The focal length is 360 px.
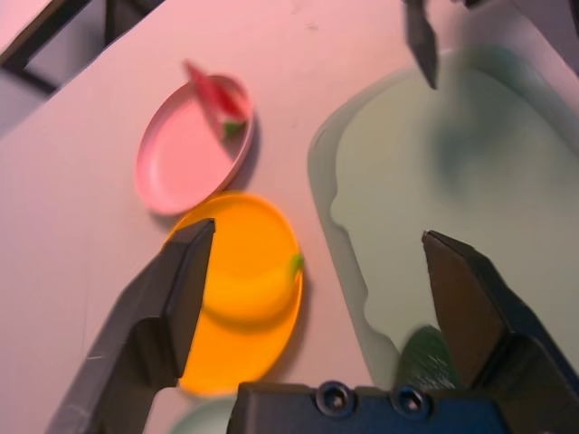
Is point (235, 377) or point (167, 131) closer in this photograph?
point (235, 377)

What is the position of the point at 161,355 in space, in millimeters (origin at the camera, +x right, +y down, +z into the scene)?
(-30, 32, 83)

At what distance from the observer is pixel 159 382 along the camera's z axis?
0.280 feet

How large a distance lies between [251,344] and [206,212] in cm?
16.1

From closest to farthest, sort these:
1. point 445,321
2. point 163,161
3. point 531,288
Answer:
point 445,321 → point 531,288 → point 163,161

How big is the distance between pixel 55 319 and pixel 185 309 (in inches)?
21.53

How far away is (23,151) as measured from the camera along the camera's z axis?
0.798m

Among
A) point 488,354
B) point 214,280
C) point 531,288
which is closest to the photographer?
point 488,354

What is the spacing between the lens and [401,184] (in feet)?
1.042

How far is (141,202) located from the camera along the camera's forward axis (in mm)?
500

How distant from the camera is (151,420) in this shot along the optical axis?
37.2 cm

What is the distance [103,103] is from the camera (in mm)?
664

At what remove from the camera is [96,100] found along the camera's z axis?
2.243 ft

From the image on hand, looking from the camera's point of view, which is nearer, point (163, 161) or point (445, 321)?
point (445, 321)

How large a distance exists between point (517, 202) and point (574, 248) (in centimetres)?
4.7

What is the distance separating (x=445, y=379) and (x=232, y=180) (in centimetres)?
30.0

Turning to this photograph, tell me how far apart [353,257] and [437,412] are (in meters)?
0.261

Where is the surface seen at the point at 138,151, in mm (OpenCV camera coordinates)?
(-212, -94, 501)

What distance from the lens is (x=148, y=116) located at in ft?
1.865

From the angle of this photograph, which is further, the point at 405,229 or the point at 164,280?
the point at 405,229

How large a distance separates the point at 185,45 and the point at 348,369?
21.97 inches

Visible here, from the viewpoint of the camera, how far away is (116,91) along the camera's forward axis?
65.3 centimetres

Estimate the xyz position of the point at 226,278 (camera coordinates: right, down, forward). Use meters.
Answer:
(-0.066, 0.064, 0.376)
